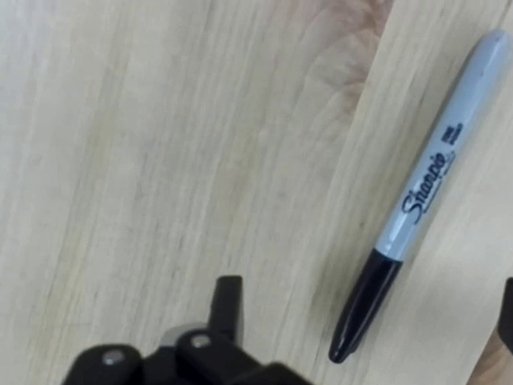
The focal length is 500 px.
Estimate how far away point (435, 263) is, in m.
0.202
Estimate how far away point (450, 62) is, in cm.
17.9
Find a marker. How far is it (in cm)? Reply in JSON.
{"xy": [420, 193], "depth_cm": 18.2}
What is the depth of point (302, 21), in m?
0.177
